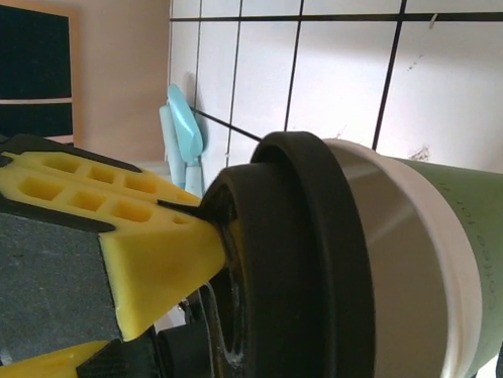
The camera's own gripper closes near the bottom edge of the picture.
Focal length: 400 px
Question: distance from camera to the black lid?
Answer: 7.6 centimetres.

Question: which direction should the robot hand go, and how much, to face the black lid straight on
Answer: Left by 0.4 centimetres, up by 2.3 centimetres.

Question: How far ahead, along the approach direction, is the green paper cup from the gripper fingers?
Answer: 1.4 centimetres.

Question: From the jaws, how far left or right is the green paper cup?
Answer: Right by 3.9 centimetres.

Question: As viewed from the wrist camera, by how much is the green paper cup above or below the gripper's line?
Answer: Up by 2.2 centimetres.

